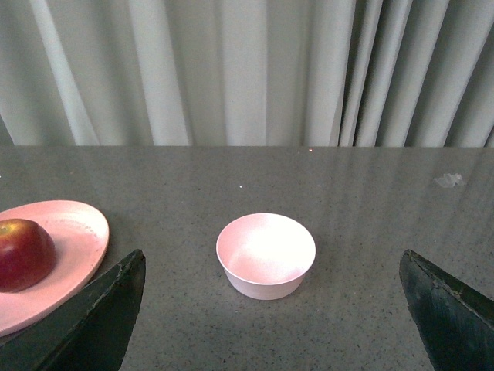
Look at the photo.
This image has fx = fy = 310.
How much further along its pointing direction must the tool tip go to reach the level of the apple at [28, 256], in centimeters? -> Roughly 19.1 cm
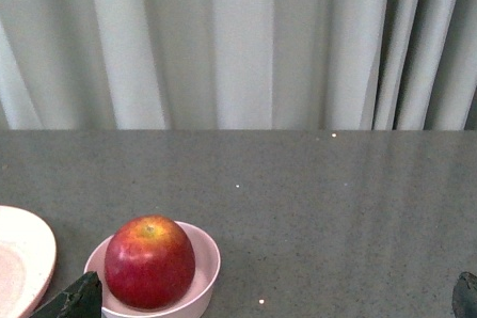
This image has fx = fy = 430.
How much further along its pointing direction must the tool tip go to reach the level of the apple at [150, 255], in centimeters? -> Roughly 19.4 cm
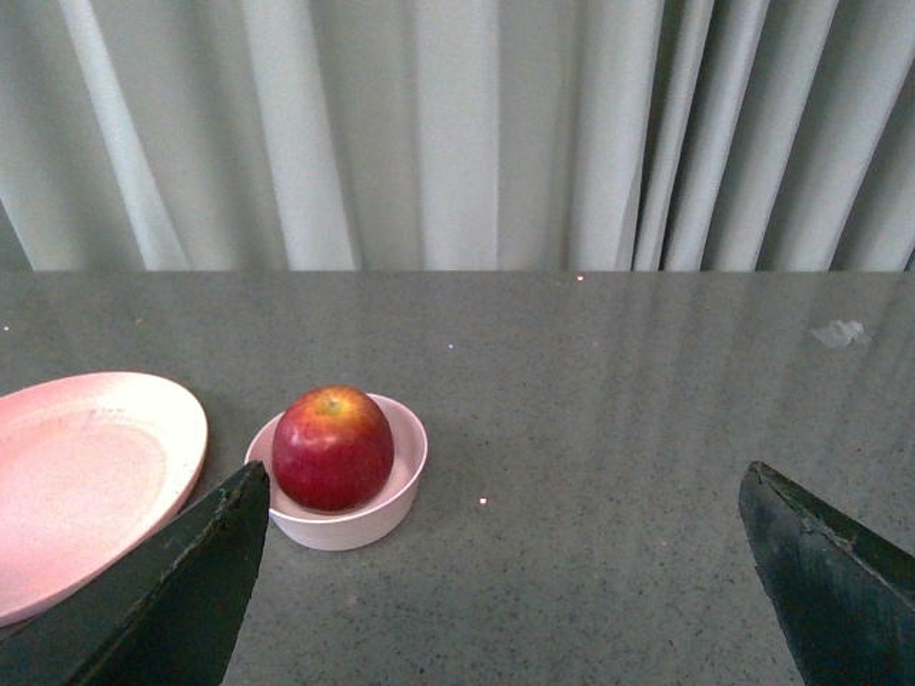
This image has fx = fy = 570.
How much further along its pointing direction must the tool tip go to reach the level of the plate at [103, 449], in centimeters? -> Roughly 26.4 cm
